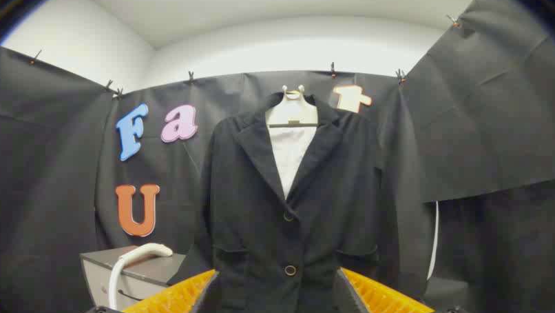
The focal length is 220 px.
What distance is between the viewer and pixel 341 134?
0.485 metres

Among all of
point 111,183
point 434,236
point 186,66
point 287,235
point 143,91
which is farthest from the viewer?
point 186,66

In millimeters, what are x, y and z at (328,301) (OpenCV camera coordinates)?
(102, 328, 343)

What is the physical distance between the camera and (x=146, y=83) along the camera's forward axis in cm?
160.7

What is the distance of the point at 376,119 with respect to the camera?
1050 millimetres

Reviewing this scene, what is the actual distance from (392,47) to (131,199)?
242.5 centimetres

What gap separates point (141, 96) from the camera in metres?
1.151

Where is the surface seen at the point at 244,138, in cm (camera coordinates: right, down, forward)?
(-7.8, -5.0, 51.7)

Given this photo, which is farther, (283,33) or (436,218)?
(283,33)

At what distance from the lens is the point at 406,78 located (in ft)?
3.053

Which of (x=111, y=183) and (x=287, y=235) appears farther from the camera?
(x=111, y=183)

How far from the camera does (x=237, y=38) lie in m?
1.795

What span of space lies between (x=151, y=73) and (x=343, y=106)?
1710 mm

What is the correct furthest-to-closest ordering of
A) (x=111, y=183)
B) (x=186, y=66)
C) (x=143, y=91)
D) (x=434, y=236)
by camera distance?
(x=186, y=66), (x=143, y=91), (x=111, y=183), (x=434, y=236)

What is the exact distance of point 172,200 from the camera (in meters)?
0.948

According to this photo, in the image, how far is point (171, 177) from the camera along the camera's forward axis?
984 mm

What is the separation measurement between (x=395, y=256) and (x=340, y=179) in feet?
0.966

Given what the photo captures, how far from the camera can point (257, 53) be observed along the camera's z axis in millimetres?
1690

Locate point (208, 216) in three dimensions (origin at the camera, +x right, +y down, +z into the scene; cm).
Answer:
(-17.1, 16.2, 50.5)

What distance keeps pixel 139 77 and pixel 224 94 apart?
107.1 cm

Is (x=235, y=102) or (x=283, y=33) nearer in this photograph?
(x=235, y=102)

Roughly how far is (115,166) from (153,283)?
92.9cm

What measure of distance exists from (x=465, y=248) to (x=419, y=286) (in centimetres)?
32.1
